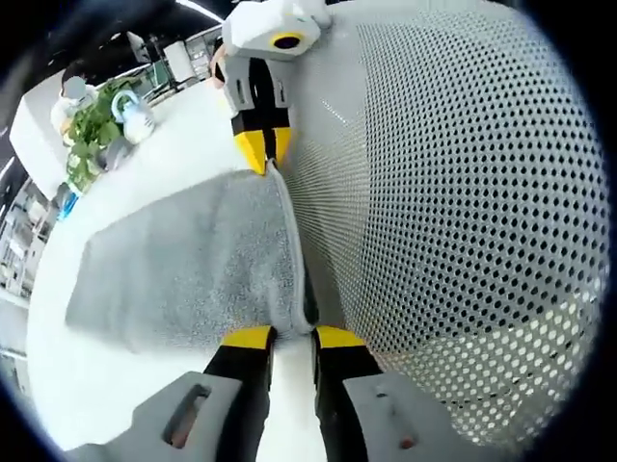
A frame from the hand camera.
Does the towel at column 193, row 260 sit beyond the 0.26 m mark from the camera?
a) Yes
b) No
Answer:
b)
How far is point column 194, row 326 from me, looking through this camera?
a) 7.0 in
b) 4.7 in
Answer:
b)
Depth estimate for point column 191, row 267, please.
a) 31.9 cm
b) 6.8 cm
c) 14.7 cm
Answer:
c)
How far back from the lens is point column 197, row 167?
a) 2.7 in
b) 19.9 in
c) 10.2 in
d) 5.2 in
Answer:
c)
